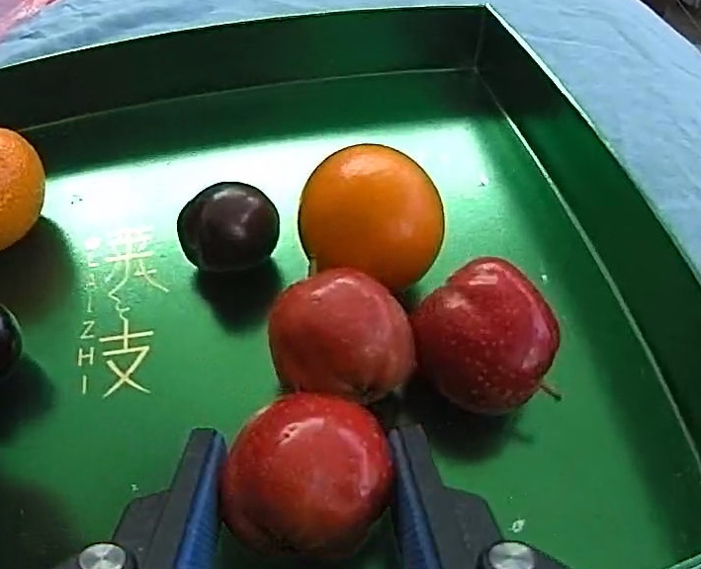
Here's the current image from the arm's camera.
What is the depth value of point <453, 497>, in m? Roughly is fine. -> Approx. 0.10 metres.
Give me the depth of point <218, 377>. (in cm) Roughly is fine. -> Approx. 15 centimetres.
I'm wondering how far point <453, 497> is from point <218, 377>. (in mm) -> Approx. 78 millimetres.
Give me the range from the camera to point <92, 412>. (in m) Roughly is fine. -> Approx. 0.14 metres.
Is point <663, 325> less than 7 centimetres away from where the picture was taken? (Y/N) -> N.
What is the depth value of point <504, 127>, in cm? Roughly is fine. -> Approx. 22 centimetres.
